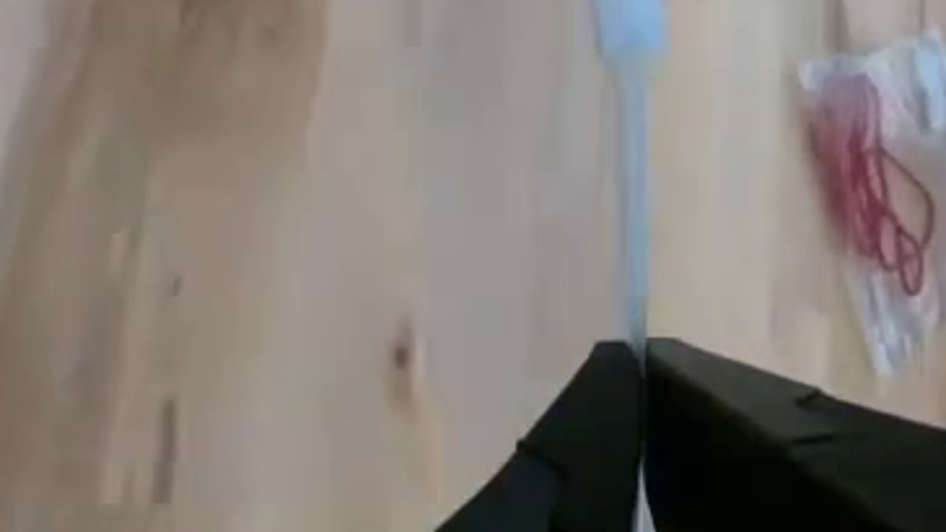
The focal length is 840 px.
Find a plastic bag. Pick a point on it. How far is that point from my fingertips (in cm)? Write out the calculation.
Where the fingertips would meet: pixel (633, 372), depth ~ 10.9 cm
Plastic bag: pixel (890, 128), depth ~ 45.3 cm
Forward = object depth - fingertip depth = 45.3 - 10.9 = 34.4 cm
Right of the fingertips ~ 17.2 cm
Down from the fingertips ~ -7.3 cm
Straight-line distance = sqrt(forward**2 + right**2 + down**2) = sqrt(34.4**2 + 17.2**2 + (-7.3)**2) = 39.1 cm
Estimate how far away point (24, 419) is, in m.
0.210
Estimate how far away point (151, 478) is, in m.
0.225
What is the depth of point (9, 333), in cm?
20.9
